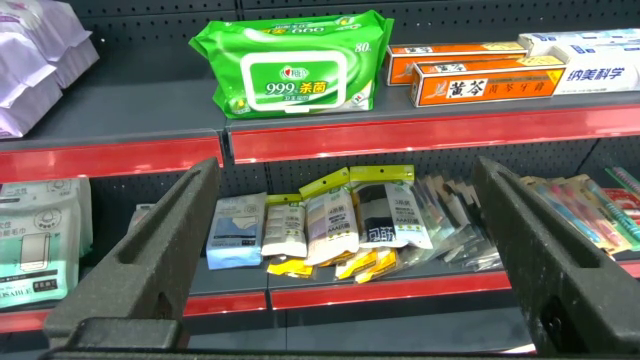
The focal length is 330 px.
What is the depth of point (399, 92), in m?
0.446
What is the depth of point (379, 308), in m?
1.018
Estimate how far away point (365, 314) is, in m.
1.017
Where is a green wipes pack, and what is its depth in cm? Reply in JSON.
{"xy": [290, 65], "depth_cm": 35.0}
